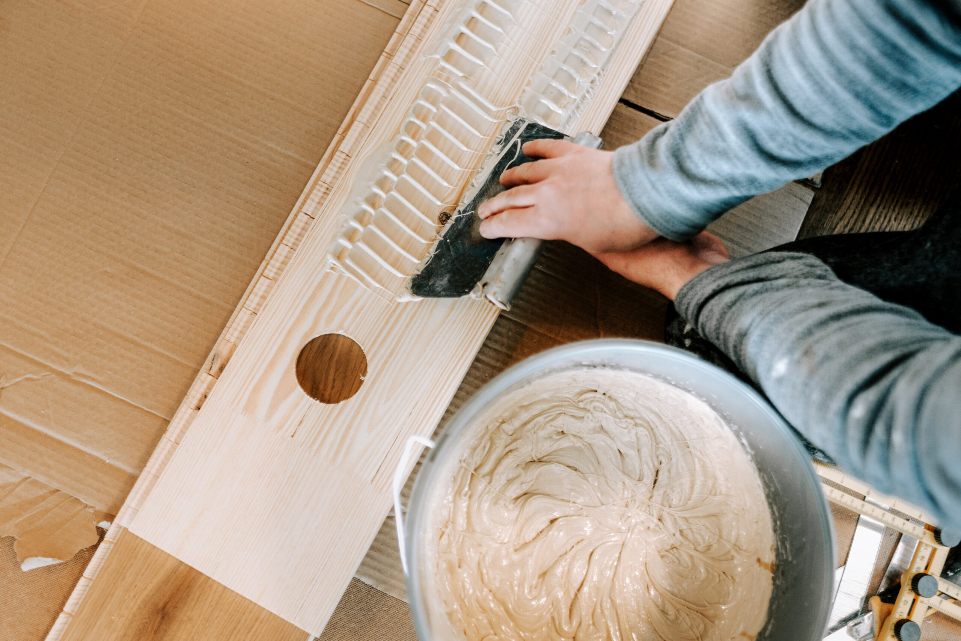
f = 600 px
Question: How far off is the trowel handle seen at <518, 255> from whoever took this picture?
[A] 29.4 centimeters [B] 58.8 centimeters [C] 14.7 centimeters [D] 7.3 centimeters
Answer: B

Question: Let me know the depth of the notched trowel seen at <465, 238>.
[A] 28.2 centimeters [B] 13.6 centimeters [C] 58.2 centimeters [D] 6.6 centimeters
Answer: C

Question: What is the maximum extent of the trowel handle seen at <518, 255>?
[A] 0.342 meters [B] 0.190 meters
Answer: B

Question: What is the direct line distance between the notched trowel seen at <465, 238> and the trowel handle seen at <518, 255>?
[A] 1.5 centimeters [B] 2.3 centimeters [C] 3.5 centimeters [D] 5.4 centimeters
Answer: D

